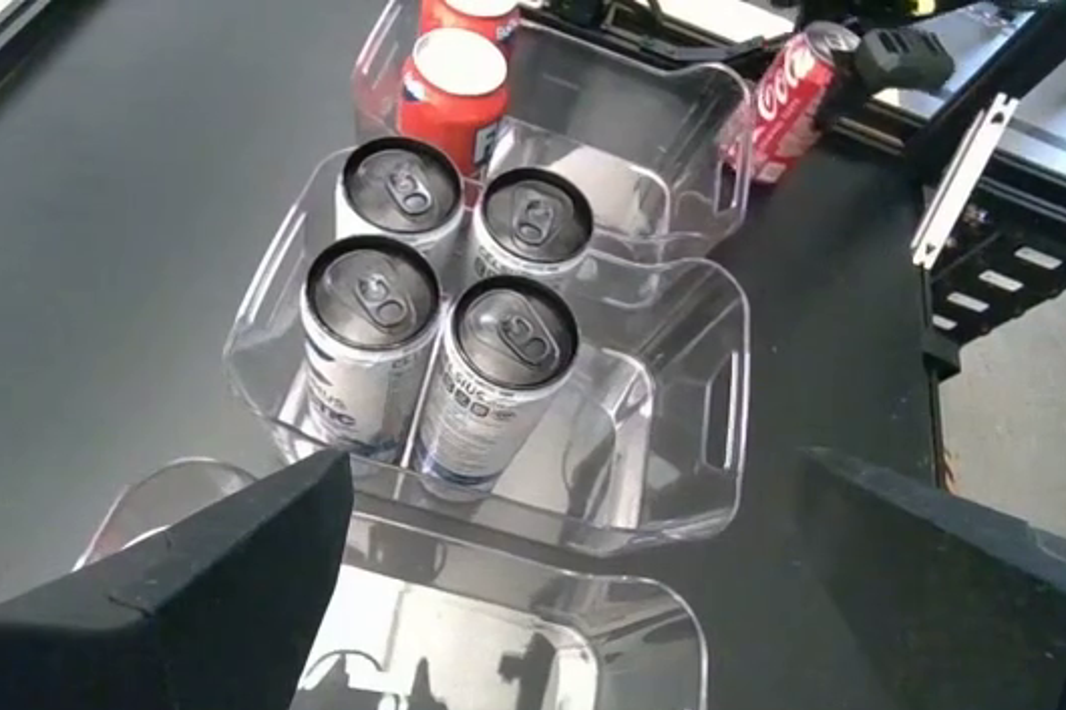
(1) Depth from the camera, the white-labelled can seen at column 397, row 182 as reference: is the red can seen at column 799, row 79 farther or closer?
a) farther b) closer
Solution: a
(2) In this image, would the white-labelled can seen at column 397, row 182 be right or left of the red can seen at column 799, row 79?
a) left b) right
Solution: a
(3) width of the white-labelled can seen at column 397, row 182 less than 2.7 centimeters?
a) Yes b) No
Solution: b
